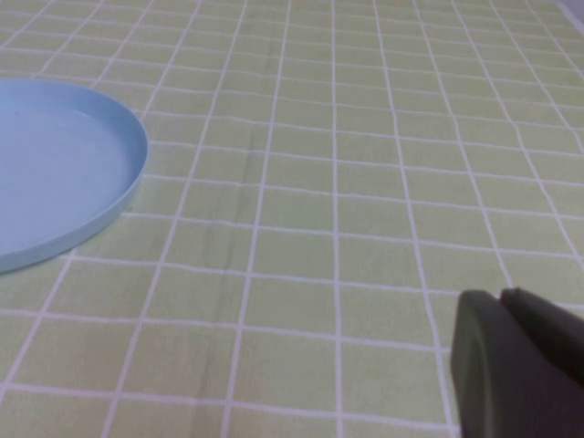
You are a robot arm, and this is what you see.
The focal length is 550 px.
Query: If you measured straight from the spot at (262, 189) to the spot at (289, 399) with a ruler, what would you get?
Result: Looks like 0.169 meters.
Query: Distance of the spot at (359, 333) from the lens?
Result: The camera is 0.300 meters from the spot at (359, 333).
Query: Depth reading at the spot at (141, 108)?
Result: Roughly 0.465 meters.
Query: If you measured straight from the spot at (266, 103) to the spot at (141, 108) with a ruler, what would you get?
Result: My estimate is 0.107 meters.
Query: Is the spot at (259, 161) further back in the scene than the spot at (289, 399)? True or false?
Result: true
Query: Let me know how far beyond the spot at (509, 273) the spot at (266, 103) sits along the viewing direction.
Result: The gap is 0.142 meters.
